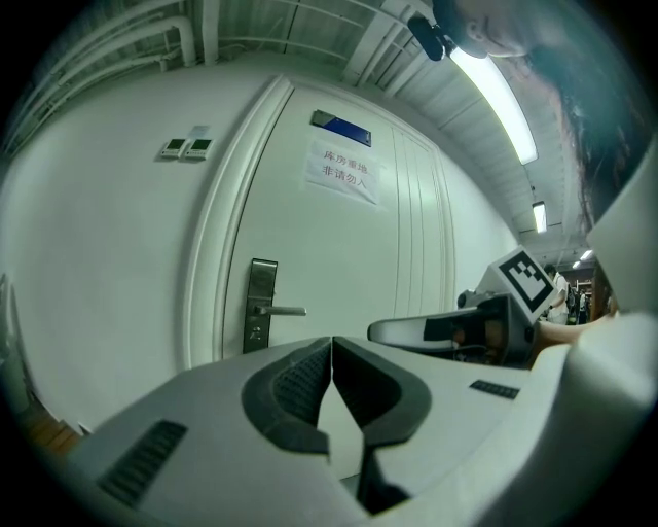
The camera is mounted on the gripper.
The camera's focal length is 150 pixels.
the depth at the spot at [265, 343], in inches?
About 15.1 in.

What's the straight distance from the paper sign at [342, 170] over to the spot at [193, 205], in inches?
About 20.5 in.

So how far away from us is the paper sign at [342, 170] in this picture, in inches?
About 21.3 in.

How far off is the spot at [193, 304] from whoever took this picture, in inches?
About 12.7 in.

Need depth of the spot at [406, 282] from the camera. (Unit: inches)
About 23.4 in.

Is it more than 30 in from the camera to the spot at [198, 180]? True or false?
False.

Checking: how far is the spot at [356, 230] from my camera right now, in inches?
About 21.0 in.

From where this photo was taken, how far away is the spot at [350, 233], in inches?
About 20.6 in.

